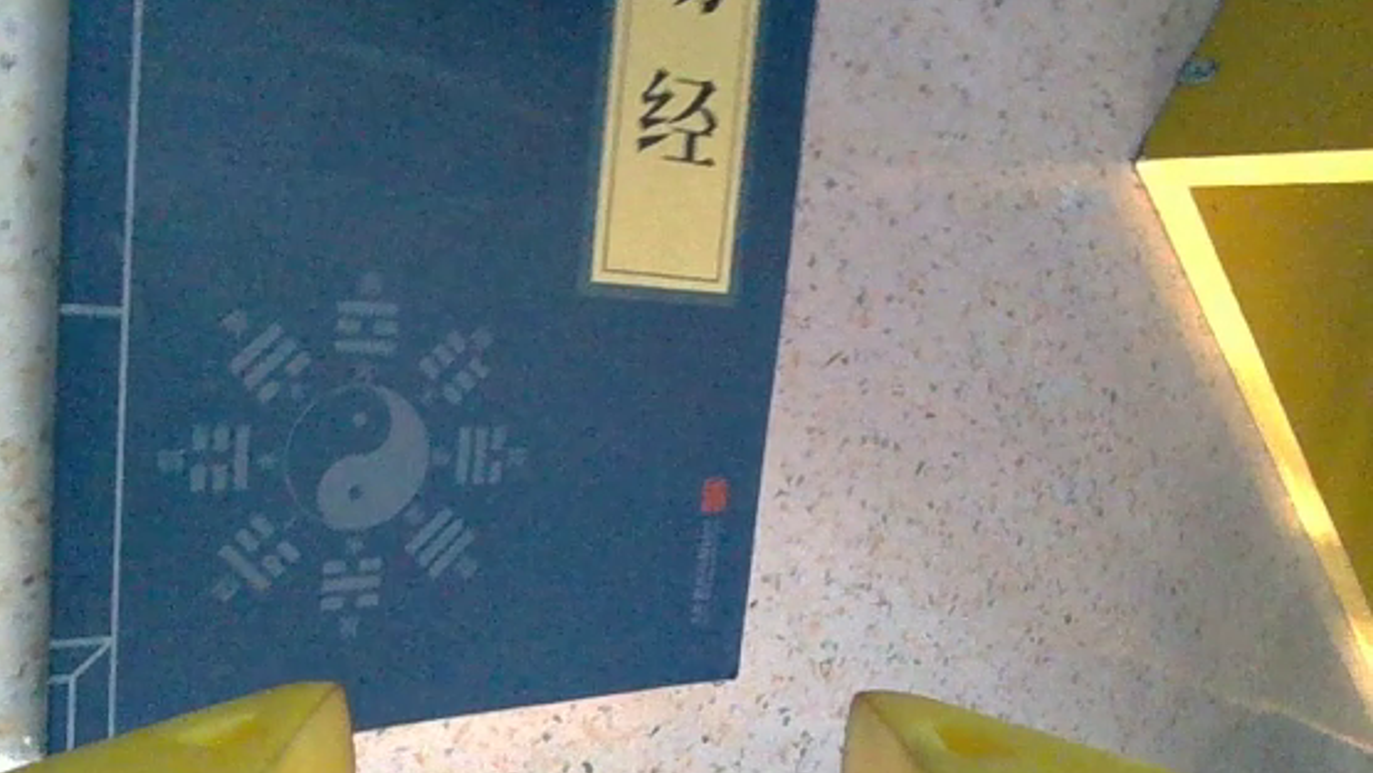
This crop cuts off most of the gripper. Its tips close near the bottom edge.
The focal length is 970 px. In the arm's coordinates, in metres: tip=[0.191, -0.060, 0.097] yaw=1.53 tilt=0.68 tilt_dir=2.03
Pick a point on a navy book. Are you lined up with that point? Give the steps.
Navy book: pixel (438, 77)
Spot straight below the gripper: (320, 533)
Error right in the image ≈ 0.023 m
Error up in the image ≈ 0.073 m
Image right, in the arm's axes = (cos(yaw), sin(yaw)) = (cos(1.53), sin(1.53)) = (0.041, 0.999)
Image up, in the arm's axes = (-sin(yaw), cos(yaw)) = (-0.999, 0.041)
Move = error right × image right + error up × image up = 0.023 × (0.041, 0.999) + 0.073 × (-0.999, 0.041) = (-0.072, 0.026) m
New position = tip + move = (0.191, -0.060) + (-0.072, 0.026) = (0.119, -0.034) m
Distance to move = √((-0.072)² + 0.026²) = 0.077 m
Lined up (within 0.02 m)? 0.077 ≥ 0.02, so no
